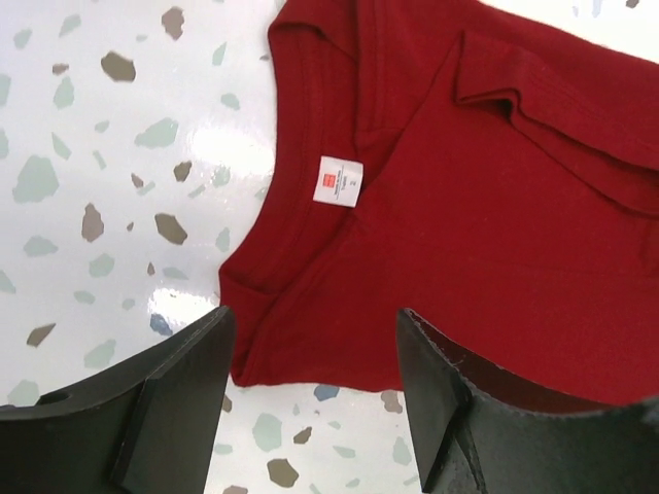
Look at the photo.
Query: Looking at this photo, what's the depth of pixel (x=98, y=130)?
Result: Roughly 21.8 cm.
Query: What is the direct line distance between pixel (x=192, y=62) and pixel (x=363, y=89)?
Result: Estimated: 9.7 cm.
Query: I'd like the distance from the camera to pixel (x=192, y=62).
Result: Approximately 22.1 cm.
